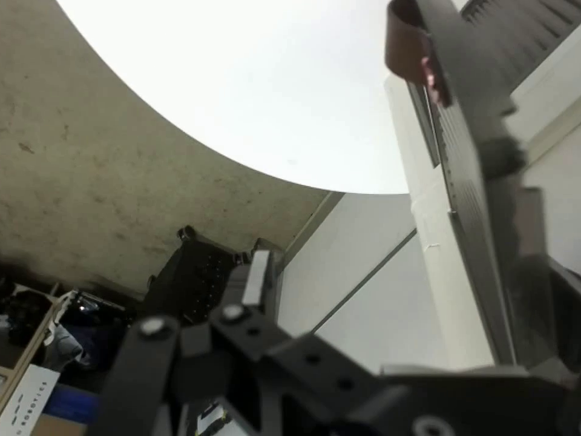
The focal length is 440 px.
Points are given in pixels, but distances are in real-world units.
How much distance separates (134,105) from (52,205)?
73.5cm

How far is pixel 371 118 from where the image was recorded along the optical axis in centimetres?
64.7

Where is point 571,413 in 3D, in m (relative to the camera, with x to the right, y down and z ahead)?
(0.048, 0.033, 0.073)

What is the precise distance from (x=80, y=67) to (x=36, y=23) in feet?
0.593

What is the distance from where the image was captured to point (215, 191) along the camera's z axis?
1.887m

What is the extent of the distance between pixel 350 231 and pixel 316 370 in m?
1.413

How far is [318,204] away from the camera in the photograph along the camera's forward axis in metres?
1.873

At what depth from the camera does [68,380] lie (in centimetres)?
211.4

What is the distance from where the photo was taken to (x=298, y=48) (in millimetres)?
590

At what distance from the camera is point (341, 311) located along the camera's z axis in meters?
1.300

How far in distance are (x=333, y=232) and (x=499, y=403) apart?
1.547 meters

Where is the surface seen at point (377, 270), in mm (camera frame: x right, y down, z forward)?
(237, 143, 1198)

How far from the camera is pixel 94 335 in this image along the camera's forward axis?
87.23 inches

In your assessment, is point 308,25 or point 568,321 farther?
point 308,25

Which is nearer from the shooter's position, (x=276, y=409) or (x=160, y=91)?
(x=276, y=409)

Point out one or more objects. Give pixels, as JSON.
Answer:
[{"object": "door panel", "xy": [471, 206]}]

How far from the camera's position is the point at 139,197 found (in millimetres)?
1963
